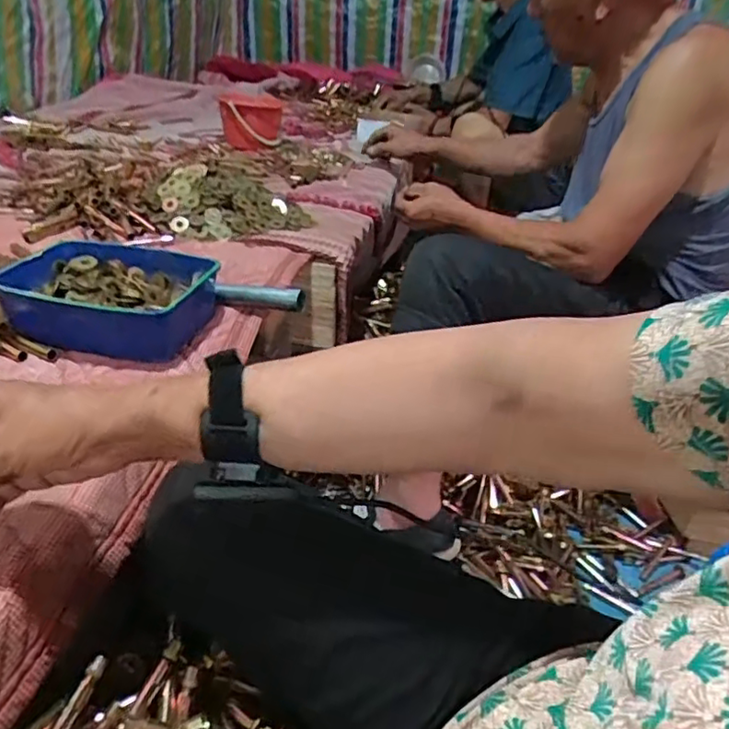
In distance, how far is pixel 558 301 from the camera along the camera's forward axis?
94.0 cm

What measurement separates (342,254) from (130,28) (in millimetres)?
1465

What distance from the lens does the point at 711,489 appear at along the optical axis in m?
0.290

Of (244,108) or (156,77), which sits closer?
(244,108)

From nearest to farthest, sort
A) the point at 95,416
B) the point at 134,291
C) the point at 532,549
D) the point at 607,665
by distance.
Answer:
1. the point at 607,665
2. the point at 95,416
3. the point at 134,291
4. the point at 532,549

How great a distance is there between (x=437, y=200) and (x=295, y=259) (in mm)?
324

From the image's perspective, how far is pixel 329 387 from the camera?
363mm

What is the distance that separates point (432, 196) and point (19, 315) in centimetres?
69.3

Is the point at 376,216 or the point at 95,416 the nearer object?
the point at 95,416

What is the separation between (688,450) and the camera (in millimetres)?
273

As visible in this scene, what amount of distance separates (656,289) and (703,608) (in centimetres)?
83.7

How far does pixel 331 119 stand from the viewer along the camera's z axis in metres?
1.882

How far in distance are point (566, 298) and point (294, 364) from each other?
0.693m

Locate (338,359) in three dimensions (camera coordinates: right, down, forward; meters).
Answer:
(-0.016, -0.003, 0.368)

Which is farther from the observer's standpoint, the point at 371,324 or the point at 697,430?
the point at 371,324

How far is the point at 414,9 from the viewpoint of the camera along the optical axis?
234.7cm

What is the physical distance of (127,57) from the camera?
6.328 ft

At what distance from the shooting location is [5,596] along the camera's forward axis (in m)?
0.383

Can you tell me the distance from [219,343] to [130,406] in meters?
0.298

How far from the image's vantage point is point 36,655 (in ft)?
1.309

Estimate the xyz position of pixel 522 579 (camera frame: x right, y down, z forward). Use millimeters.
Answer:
(265, 360, 1023)

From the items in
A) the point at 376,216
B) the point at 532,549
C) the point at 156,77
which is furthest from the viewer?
the point at 156,77

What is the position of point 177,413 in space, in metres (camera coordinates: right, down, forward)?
(-0.114, 0.030, 0.370)
